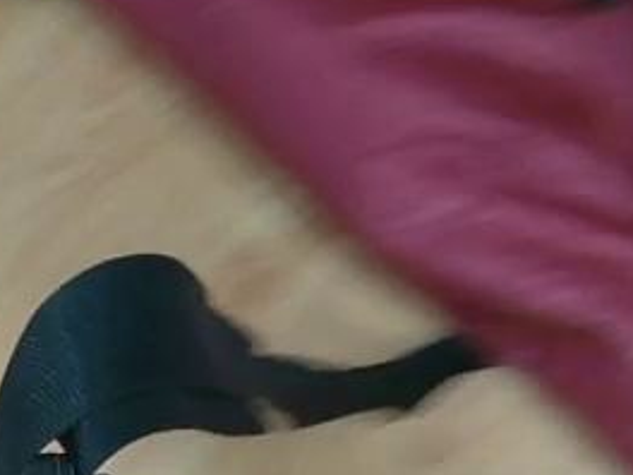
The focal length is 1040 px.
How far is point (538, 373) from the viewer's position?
1.481 ft

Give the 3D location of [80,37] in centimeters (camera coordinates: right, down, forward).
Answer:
(-10.7, -9.1, 46.9)

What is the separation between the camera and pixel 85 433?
127 millimetres

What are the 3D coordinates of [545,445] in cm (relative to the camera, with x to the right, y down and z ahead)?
(9.3, 8.8, 45.7)

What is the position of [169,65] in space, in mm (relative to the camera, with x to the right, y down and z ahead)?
(-64, -73, 450)

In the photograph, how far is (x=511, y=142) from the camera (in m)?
0.431

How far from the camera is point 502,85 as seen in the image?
0.430 metres

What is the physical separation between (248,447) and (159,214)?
0.359 ft

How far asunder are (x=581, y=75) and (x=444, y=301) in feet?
0.324

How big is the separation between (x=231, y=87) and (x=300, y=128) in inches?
1.34

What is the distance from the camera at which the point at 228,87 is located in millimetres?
434

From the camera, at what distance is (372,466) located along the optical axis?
0.451 meters

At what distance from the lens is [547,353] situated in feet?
1.456

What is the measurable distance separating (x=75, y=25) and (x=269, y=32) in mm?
104

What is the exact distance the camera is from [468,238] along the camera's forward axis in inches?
16.86

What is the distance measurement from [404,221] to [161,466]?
0.478ft

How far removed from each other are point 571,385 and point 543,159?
0.300 ft

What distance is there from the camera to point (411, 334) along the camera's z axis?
0.460 metres
